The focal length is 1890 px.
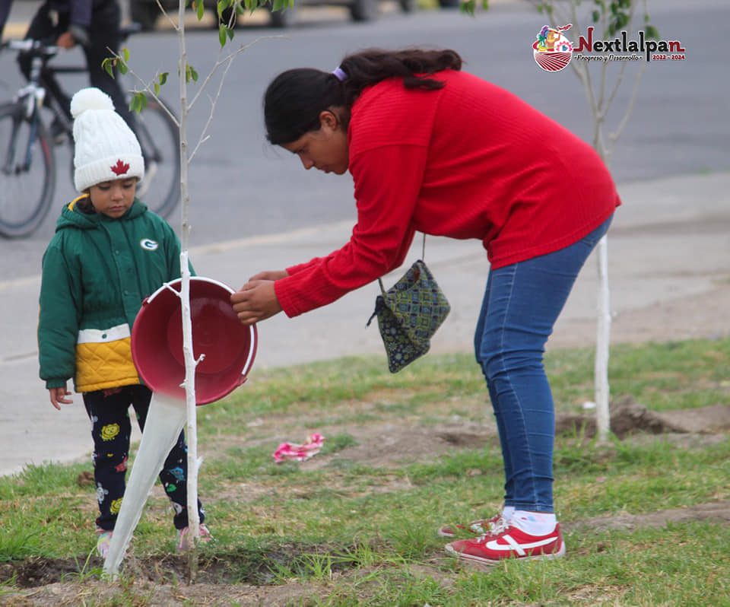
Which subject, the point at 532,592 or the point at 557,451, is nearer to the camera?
the point at 532,592

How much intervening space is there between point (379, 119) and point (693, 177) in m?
15.3

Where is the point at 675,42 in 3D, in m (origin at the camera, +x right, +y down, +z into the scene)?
(1.58, -1.33, 9.62)

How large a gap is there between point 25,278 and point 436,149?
7.23 m

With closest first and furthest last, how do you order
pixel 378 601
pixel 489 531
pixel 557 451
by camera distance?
1. pixel 378 601
2. pixel 489 531
3. pixel 557 451

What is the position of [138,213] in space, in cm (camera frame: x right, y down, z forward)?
(-72, -28, 597)

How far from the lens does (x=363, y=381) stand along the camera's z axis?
32.1 feet

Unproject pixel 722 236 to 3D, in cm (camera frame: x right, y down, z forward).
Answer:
(303, -57, 1600)

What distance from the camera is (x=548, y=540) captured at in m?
5.72

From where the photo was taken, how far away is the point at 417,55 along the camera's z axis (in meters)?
5.49

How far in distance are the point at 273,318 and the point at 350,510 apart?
5.19 meters

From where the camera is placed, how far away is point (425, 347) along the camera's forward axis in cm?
586

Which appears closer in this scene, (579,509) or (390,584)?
(390,584)

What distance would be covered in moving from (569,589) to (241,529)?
1579 millimetres

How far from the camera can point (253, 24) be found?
3710 cm

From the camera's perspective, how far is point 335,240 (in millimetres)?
14703

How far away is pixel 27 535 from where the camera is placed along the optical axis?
5908 mm

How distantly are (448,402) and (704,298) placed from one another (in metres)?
3.90

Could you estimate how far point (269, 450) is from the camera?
26.5ft

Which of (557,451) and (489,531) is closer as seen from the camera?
(489,531)

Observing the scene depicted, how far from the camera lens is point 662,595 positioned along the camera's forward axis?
16.6 feet

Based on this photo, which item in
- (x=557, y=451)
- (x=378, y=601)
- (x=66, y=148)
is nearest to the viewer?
(x=378, y=601)

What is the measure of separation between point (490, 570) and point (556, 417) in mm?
3190
